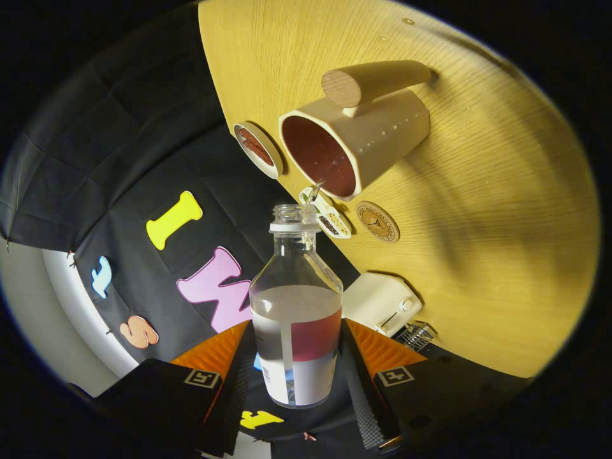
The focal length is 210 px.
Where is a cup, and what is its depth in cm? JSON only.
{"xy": [355, 144], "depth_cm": 8.8}
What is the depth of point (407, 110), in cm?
9.6
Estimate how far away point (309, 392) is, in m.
0.112
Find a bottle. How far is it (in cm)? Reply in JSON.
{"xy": [296, 306], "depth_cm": 10.6}
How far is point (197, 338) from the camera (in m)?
0.690
